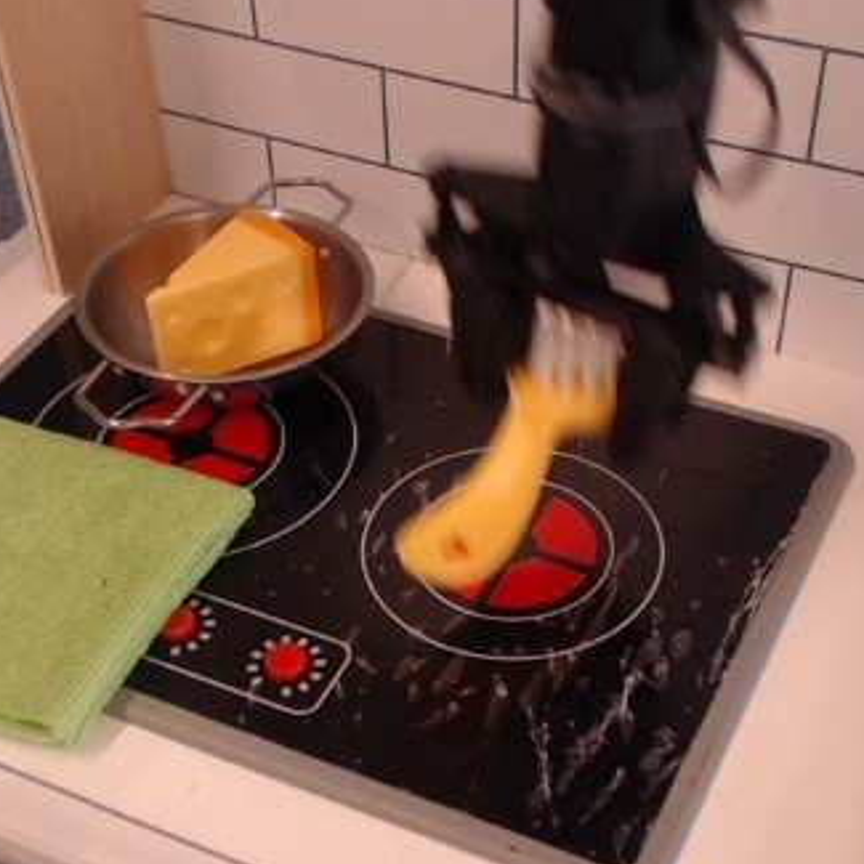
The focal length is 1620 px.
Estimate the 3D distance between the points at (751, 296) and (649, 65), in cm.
6.5
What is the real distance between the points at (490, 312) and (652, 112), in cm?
8.7
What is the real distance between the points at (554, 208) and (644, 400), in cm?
5.8
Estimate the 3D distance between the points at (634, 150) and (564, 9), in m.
0.038
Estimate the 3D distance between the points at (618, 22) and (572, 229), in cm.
6.0
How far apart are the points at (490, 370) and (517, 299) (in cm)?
2.2
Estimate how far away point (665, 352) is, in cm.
42.6
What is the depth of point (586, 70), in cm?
38.9
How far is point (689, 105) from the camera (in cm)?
41.6
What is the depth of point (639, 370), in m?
0.435
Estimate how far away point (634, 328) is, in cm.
44.0
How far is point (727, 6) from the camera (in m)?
0.384
